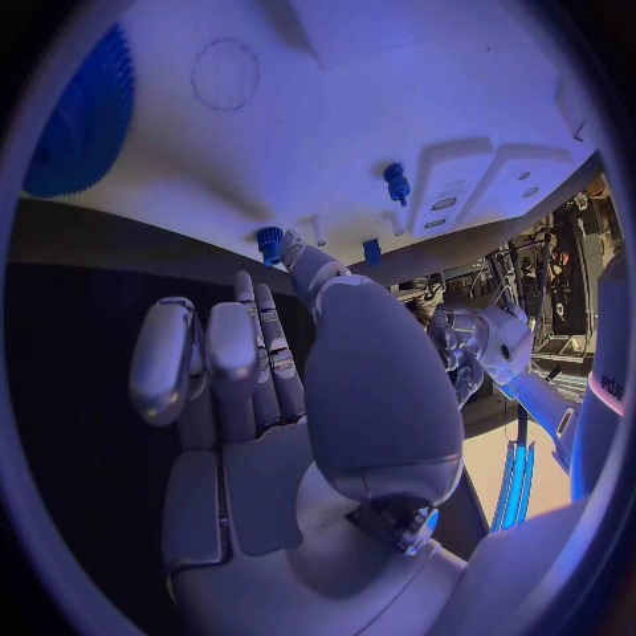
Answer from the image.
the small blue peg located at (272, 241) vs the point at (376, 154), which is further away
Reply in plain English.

The small blue peg located at (272, 241) is deeper.

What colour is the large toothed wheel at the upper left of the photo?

The large toothed wheel is blue.

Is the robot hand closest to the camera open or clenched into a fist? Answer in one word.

Open

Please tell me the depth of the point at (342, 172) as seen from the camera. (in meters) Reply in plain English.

0.092 meters.

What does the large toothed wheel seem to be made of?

Hard plastic

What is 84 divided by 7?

84 divided by 7 is 12.

